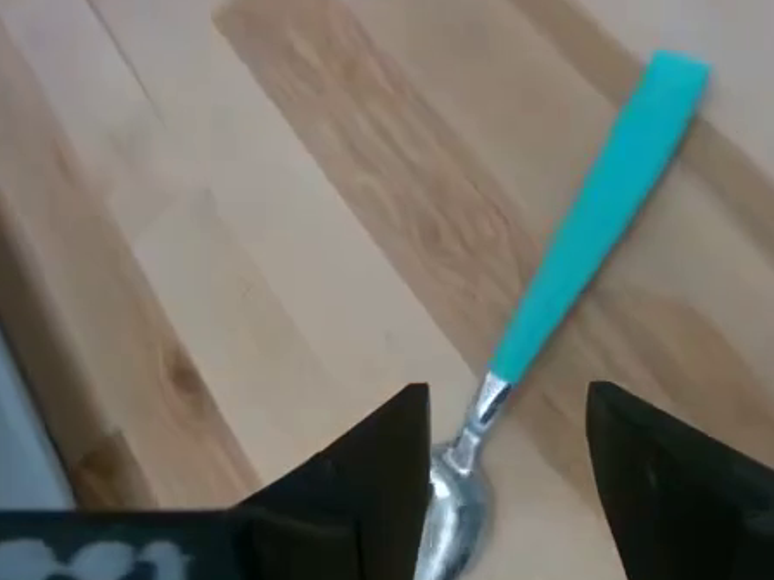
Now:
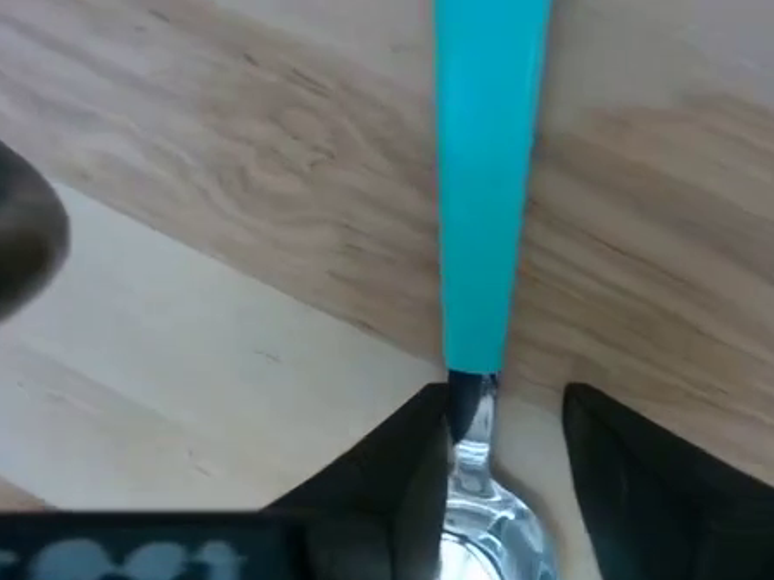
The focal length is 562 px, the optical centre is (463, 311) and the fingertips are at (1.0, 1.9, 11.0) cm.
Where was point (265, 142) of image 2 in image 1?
[456, 223]
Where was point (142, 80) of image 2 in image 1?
[413, 164]
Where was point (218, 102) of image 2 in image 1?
[444, 194]
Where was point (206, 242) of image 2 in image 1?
[394, 254]
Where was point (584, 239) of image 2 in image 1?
[594, 345]
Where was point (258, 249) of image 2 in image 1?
[420, 271]
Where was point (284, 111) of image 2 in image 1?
[475, 214]
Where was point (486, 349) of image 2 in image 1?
[515, 365]
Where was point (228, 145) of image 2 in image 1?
[436, 215]
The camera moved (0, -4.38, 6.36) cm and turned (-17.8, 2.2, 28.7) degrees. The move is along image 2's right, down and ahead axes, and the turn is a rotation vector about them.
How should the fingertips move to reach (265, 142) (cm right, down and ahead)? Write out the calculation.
Same point in image 1: (456, 223)
Lens distortion: small
Corrected for the turn = (456, 223) rotated by (17.8, -2.2, -28.7) degrees = (342, 58)
Shift in y = 58 - 142 = -84 px
Pixels from centre = 58 - 311 = -253 px
Depth = (focal length * move down - pixels from centre * move ahead) / shift = (562 * (-4.38) - (-253) * 6.36) / (-84) = (-2461.56 - (-1609.08)) / (-84) = -852.48 / (-84) = 10.1 cm
Right of the camera = (x - centre x) * depth / focal length = (265 - 463) * 10.1 / 562 = -3.6 cm
Down from the camera = (y - centre y) * depth / focal length = (142 - 311) * 10.1 / 562 = -3.0 cm
Offset = (right, down, depth) - fingertips = (-3.6, -3.0, 10.1) - (1.0, 1.9, 11.0) = (-4.6, -4.9, -0.9) cm
Would the fingertips close on that exact spot? no
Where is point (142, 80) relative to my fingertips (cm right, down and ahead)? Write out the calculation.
Same point in image 1: (413, 164)
Lens distortion: small
Corrected for the turn = (413, 164) rotated by (17.8, -2.2, -28.7) degrees = (263, 17)
Shift in x = 263 - 142 = 121 px
Pixels from centre = 263 - 463 = -200 px
Depth = (focal length * move right - pixels from centre * move ahead) / shift = (562 * 0 - (-200) * 6.36) / 121 = (0 - (-1272)) / 121 = 1272 / 121 = 10.5 cm
Right of the camera = (x - centre x) * depth / focal length = (142 - 463) * 10.5 / 562 = -6.0 cm
Down from the camera = (y - centre y) * depth / focal length = (80 - 311) * 10.5 / 562 = -4.3 cm
Offset = (right, down, depth) - fingertips = (-6.0, -4.3, 10.5) - (1.0, 1.9, 11.0) = (-7.0, -6.2, -0.5) cm
Would the fingertips close on that exact spot? no
